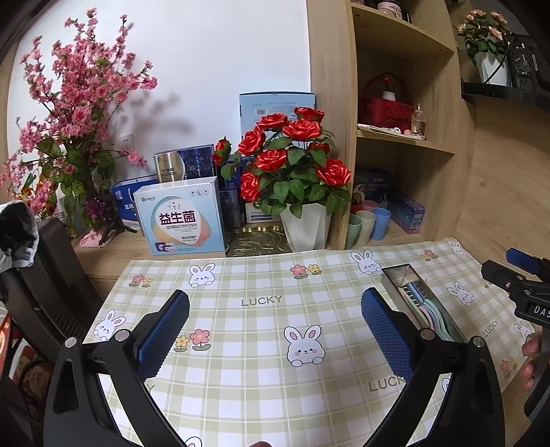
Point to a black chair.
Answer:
[39, 276]

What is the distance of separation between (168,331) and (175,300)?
0.017 meters

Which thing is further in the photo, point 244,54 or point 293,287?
point 244,54

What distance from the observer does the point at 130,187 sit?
2.406ft

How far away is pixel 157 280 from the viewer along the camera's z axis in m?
0.509

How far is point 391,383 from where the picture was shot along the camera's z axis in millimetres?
250

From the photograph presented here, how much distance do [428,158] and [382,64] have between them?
445mm

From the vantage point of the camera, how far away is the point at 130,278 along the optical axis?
19.92 inches

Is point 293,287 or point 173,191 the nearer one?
point 293,287

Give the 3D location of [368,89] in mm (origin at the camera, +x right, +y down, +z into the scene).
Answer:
(362, -522, 656)

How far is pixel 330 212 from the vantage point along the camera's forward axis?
49.0 cm

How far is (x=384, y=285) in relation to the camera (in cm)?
46.7

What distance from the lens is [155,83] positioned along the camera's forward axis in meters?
0.495

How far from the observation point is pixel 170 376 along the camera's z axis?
275 mm

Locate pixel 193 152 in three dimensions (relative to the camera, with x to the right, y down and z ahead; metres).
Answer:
(-0.262, -0.231, 0.632)

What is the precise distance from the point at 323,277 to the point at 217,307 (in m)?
0.271

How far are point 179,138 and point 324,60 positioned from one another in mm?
619
